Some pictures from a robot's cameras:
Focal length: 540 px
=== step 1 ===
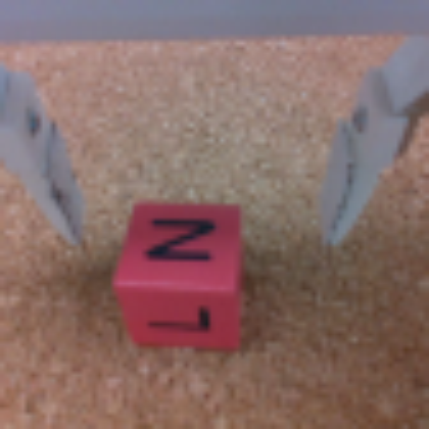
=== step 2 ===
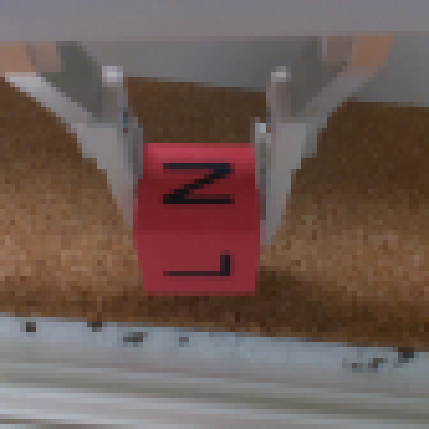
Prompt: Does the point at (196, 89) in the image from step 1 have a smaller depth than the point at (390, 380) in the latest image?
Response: No.

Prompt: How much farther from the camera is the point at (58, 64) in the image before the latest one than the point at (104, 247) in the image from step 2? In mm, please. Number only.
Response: 67

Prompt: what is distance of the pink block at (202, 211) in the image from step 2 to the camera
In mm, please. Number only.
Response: 163

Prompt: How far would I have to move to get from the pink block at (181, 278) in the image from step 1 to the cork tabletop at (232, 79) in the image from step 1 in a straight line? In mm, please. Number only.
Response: 153

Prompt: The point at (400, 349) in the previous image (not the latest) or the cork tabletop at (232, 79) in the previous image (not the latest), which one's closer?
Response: point at (400, 349) in the previous image (not the latest)

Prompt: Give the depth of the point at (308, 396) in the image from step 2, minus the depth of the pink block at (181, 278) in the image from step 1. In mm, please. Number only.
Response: 34

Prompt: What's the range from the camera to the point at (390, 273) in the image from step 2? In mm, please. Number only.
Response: 221

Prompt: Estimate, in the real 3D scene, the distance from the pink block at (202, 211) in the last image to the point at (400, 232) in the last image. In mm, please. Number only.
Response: 127

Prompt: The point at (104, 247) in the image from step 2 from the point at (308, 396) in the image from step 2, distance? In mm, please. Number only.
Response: 97

